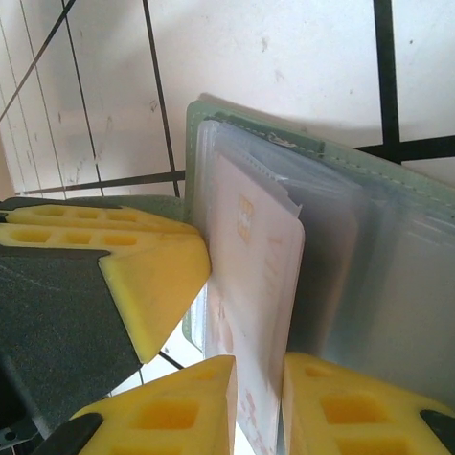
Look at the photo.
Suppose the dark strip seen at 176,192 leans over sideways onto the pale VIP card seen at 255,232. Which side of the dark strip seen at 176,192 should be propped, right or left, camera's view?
right
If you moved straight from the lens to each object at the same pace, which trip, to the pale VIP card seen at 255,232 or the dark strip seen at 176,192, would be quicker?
the pale VIP card
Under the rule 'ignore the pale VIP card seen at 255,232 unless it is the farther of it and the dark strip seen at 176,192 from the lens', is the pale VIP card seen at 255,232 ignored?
yes
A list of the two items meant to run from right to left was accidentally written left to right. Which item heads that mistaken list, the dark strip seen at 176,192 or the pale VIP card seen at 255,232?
the dark strip
